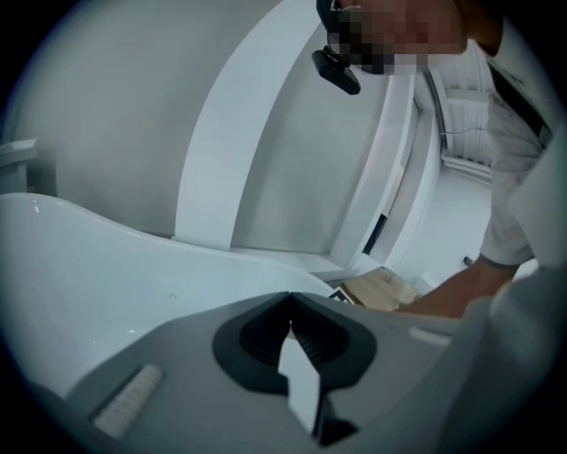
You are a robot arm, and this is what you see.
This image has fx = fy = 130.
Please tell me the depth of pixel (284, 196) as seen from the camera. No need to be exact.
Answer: 0.72 meters
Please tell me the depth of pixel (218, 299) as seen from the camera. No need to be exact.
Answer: 0.46 meters
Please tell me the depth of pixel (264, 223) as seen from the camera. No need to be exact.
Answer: 0.73 meters
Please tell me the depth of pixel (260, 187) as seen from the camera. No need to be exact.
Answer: 0.64 meters
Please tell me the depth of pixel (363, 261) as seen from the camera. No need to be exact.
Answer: 1.39 meters
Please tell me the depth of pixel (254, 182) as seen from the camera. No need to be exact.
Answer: 0.61 meters
